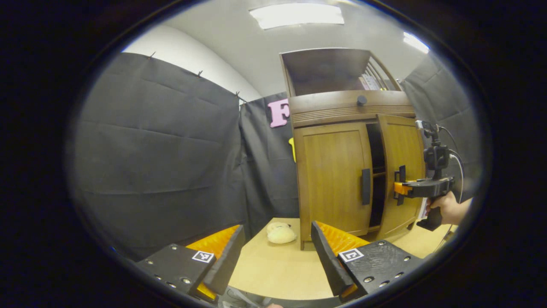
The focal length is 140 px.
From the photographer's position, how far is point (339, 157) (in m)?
0.285

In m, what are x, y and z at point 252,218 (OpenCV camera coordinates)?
(-0.156, 0.532, 0.931)

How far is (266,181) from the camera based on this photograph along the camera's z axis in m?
0.909

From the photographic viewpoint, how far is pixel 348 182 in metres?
0.275

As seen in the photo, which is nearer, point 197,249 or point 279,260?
point 197,249

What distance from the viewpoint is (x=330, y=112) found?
288 mm

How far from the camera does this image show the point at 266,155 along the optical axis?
0.929 meters

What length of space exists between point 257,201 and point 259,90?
1527mm

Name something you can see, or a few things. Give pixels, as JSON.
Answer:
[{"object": "table", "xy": [273, 273]}]

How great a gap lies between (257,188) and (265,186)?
0.214 ft

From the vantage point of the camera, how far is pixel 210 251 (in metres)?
0.066

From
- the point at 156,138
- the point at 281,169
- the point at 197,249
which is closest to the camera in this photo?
the point at 197,249

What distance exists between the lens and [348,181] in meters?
0.276

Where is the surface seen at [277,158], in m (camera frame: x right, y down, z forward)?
(0.031, 0.013, 0.907)

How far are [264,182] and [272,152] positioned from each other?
0.774 ft

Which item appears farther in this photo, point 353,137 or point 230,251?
point 353,137

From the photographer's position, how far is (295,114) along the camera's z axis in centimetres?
31.3

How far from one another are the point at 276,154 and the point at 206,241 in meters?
0.841
